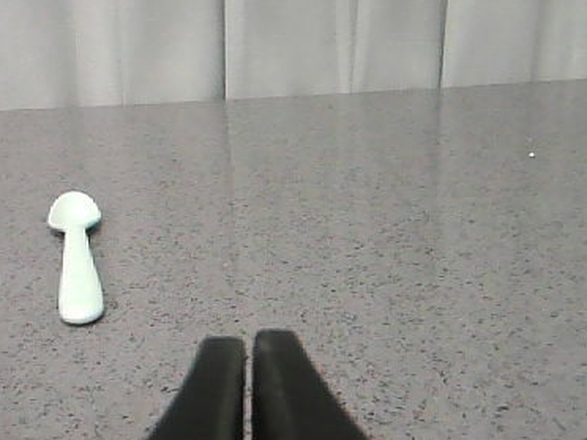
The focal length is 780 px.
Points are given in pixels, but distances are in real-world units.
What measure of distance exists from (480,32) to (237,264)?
19.19 inches

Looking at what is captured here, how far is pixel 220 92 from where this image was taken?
31.74 inches

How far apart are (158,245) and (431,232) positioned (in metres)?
0.17

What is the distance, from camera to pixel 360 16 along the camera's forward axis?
79.3 cm

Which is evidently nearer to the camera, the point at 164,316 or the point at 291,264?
the point at 164,316

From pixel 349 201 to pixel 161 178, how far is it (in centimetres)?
14.5

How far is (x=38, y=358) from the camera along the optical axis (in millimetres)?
353

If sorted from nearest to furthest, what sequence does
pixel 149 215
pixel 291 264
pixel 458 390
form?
1. pixel 458 390
2. pixel 291 264
3. pixel 149 215

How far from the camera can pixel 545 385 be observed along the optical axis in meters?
0.34

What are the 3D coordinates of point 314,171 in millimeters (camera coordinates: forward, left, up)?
(591, -16, 37)

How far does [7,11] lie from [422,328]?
22.08 inches

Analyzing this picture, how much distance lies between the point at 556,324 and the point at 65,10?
0.58m

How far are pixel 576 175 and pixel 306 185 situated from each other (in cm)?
19.1

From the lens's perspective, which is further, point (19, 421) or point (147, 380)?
point (147, 380)

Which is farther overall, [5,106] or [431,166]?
[5,106]

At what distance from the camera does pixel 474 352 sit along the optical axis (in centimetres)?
35.9

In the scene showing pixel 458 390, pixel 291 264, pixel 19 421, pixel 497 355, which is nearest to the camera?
pixel 19 421

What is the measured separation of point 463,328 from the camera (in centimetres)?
37.7

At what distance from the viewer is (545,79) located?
0.85 metres

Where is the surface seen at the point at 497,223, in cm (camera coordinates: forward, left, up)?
(49.4, -12.6, -0.2)

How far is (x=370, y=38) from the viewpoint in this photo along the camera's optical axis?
0.80 m

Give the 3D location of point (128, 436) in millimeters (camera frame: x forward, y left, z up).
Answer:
(304, 64, -84)

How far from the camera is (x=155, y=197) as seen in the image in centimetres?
54.3
